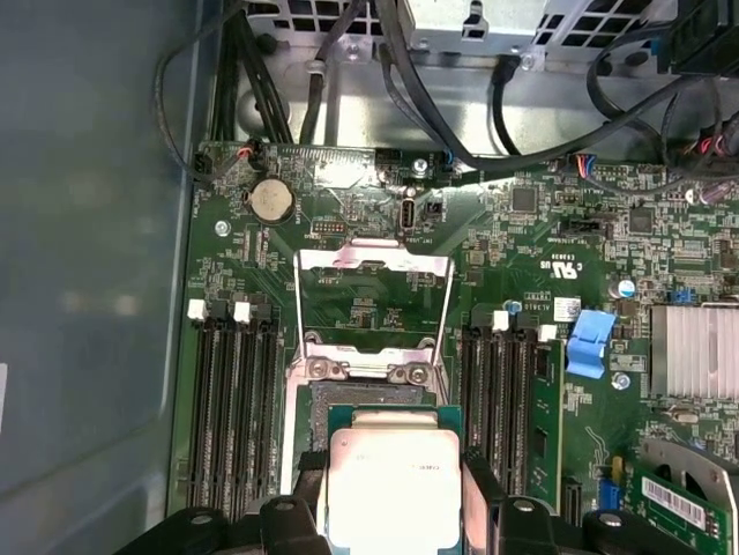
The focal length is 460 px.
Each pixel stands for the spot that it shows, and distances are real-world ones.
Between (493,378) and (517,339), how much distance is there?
0.072 ft

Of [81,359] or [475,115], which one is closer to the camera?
[81,359]

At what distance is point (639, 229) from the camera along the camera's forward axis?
223 millimetres

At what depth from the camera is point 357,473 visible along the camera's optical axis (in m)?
0.146

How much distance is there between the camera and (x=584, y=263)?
0.222 metres

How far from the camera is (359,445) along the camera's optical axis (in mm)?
147

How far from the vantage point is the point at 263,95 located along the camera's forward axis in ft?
0.782

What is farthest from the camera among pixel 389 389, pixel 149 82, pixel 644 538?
pixel 389 389

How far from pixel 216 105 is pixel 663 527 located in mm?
276

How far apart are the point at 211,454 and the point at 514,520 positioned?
15.5 cm

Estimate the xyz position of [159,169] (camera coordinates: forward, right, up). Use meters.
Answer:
(0.194, -0.088, 0.048)

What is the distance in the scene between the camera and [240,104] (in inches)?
9.61

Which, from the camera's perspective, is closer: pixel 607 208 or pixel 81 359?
pixel 81 359

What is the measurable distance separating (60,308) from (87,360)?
23mm

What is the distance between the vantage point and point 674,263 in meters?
0.222

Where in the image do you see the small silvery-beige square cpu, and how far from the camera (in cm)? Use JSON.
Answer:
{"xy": [394, 474], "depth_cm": 14.6}

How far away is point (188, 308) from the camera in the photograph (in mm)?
218

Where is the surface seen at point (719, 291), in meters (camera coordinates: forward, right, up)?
(0.221, 0.172, -0.005)

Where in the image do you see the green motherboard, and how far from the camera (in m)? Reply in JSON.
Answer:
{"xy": [259, 272], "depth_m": 0.221}
